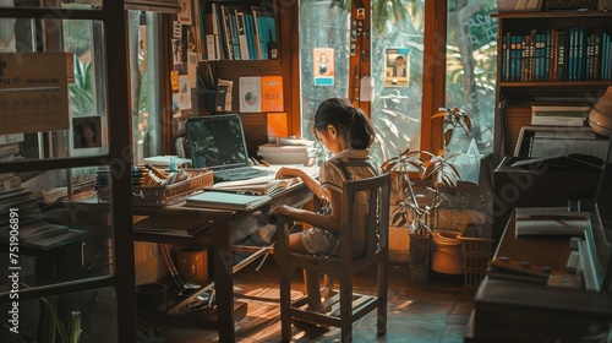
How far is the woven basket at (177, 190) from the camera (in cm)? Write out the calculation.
Edge pixels: (133, 200), (213, 178)
Real size parallel to the image plane ≈ 37.0 cm
Apparent size = sqrt((213 - 133)^2 + (200 - 178)^2) = 83 px
Focal length ≈ 800 px
Depth = focal length * real size / apparent size = 800 * 37.0 / 83 = 356.6 cm
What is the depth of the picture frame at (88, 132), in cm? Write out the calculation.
Edge pixels: (87, 116), (87, 148)
Real size parallel to the image plane ≈ 11.2 cm
Apparent size = 148 - 116 = 32 px
Depth = focal length * real size / apparent size = 800 * 11.2 / 32 = 280.0 cm
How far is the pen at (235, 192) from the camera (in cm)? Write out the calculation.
Edge pixels: (206, 190), (263, 193)
Real size parallel to the image plane ≈ 26.6 cm
Apparent size = sqrt((263 - 206)^2 + (193 - 190)^2) = 57 px
Depth = focal length * real size / apparent size = 800 * 26.6 / 57 = 373.3 cm
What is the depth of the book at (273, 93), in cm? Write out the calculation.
Edge pixels: (271, 75), (272, 112)
Real size parallel to the image plane ≈ 22.6 cm
Apparent size = sqrt((272 - 271)^2 + (112 - 75)^2) = 37 px
Depth = focal length * real size / apparent size = 800 * 22.6 / 37 = 488.6 cm
